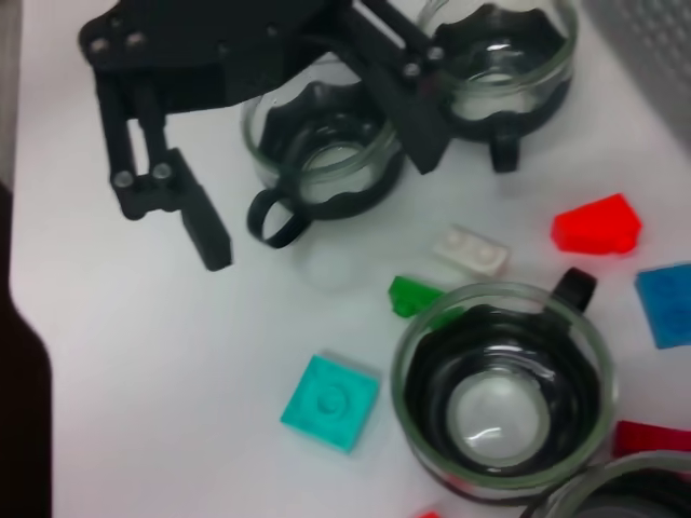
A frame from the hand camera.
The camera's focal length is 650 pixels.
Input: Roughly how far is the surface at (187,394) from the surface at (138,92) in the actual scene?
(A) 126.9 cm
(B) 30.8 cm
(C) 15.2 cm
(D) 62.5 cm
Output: C
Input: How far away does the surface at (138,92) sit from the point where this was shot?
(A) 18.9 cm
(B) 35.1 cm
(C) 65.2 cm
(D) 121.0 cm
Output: A
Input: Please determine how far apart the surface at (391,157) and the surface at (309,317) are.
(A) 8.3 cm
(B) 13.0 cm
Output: A
